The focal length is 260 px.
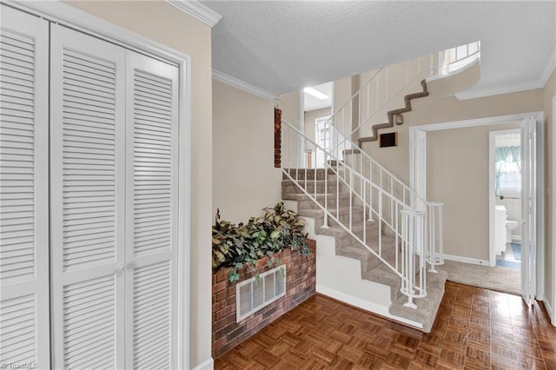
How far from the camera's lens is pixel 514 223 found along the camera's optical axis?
17.4ft

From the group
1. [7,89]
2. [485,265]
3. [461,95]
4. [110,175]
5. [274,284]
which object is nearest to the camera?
[7,89]

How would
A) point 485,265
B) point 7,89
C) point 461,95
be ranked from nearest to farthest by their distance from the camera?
1. point 7,89
2. point 461,95
3. point 485,265

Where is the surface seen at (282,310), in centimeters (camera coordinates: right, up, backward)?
(5, -128, -266)

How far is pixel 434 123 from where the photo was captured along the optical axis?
3.56 meters

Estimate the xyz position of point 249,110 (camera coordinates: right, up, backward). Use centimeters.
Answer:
(-34, 89, -313)

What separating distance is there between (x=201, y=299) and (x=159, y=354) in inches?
14.6

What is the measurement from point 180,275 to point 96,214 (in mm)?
602

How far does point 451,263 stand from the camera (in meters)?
4.15

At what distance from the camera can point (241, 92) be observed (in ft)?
9.89

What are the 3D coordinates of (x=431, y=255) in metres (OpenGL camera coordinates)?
(1.94, -0.90, -3.31)

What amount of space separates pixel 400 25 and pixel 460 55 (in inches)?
134

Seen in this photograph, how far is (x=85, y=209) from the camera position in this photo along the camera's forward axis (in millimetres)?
1264

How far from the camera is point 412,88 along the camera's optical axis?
3.95m

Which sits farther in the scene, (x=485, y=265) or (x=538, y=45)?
(x=485, y=265)

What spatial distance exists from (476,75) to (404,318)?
108 inches

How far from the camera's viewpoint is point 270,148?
3.45 meters

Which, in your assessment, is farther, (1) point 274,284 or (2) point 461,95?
(2) point 461,95

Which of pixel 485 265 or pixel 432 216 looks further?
pixel 485 265

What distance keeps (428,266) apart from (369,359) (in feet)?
7.05

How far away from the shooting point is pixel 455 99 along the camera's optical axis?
11.2 feet

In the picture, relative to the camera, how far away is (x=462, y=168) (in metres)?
4.21

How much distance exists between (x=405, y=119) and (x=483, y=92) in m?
0.92
